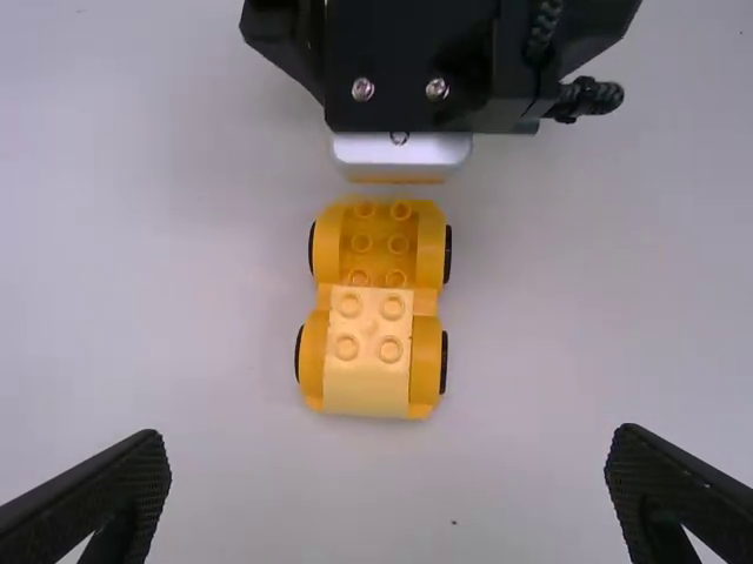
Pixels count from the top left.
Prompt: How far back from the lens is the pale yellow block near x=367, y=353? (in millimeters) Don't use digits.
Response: one hundred sixty-eight millimetres

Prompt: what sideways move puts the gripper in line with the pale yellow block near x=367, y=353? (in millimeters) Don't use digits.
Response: left by seven millimetres

